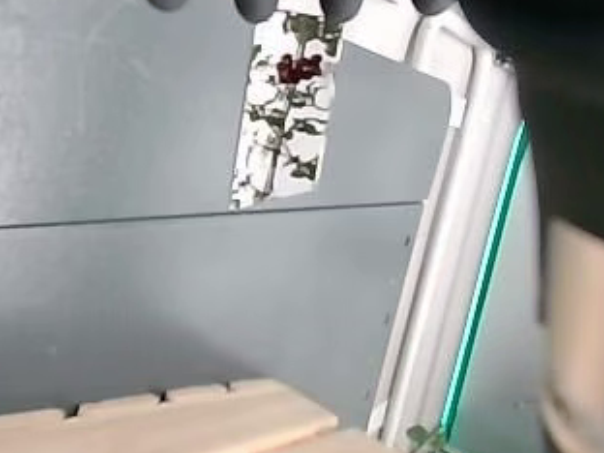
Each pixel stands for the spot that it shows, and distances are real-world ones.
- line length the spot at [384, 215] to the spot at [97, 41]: 38.1 cm
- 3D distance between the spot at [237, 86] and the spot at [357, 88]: 15.3 cm
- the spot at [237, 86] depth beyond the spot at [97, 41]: 9.5 cm
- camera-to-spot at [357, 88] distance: 50.8 cm
